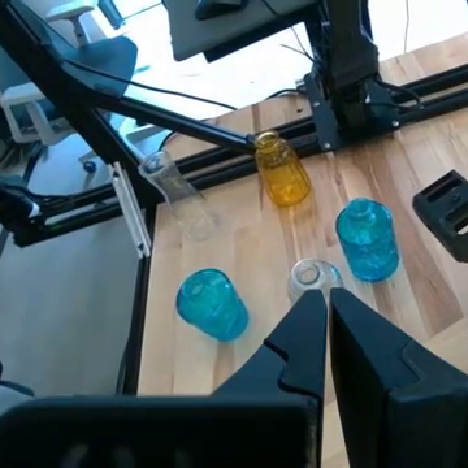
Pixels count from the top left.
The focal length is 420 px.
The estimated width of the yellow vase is 6.1 cm.
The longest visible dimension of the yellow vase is 10.9 cm.
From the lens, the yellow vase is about 59.2 cm away.
